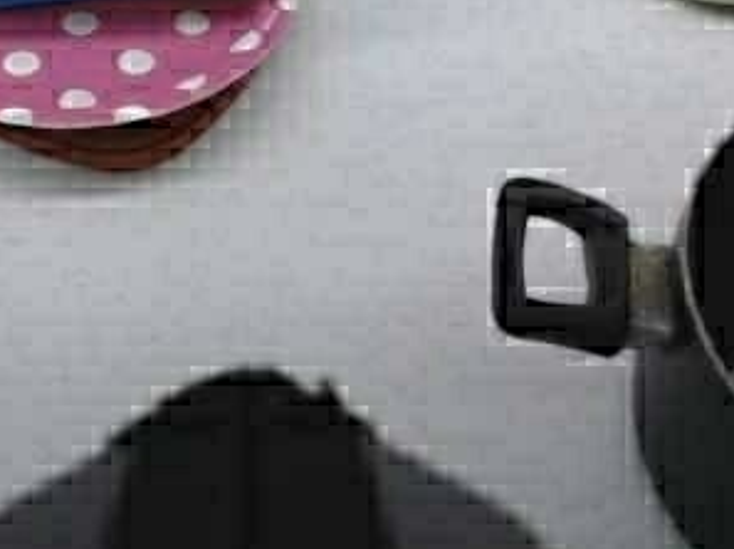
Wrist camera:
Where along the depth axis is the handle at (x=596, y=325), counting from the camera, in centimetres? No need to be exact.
57 cm.
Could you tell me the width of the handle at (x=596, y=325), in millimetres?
48 mm.
